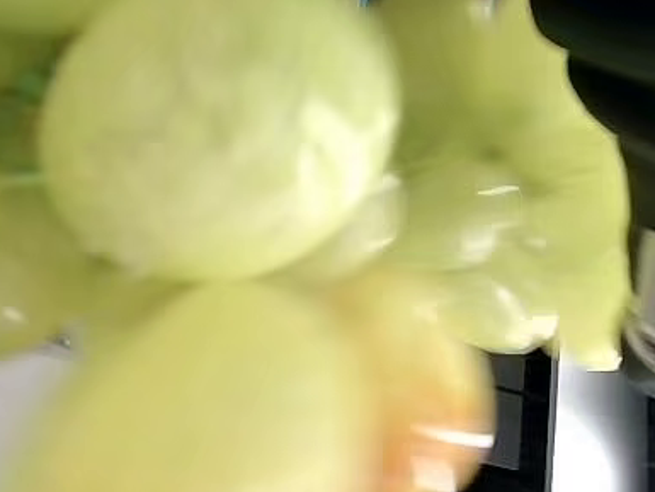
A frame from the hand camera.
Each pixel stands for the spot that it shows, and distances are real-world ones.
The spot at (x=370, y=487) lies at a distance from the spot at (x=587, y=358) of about 0.048 m.
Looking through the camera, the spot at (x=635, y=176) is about 0.065 m away.
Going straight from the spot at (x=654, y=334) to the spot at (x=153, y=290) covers 0.073 m.
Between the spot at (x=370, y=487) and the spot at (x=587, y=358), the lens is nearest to the spot at (x=370, y=487).
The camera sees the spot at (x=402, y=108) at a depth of 0.079 m.
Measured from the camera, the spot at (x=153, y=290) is 0.065 m away.
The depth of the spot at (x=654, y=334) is 0.078 m.
